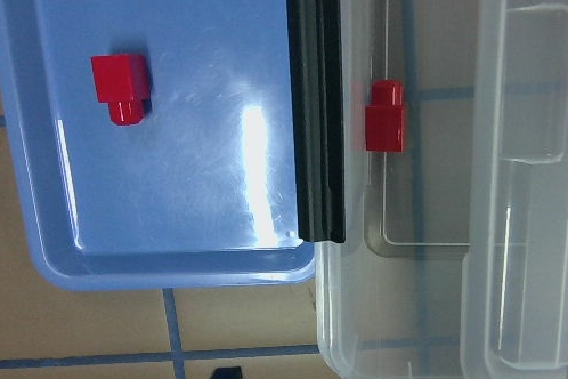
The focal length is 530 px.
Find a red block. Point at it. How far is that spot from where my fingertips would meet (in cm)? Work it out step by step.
Where the fingertips would meet: pixel (402, 375), depth: about 16.0 cm
Red block: pixel (121, 74), depth: about 42.9 cm
Ahead = object depth - fingertip depth = 42.9 - 16.0 = 26.9 cm
Right of the fingertips: about -20.8 cm
Down from the fingertips: about -14.6 cm
Total distance = sqrt(ahead^2 + right^2 + down^2) = sqrt(26.9^2 + (-20.8)^2 + (-14.6)^2) = 37.0 cm
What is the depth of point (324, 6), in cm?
27.1
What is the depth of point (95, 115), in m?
0.47
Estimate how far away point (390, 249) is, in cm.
49.1
